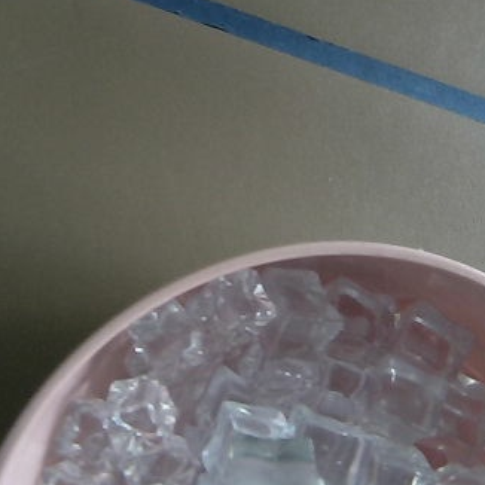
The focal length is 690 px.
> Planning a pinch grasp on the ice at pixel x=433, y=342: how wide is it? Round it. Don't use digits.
Three centimetres.
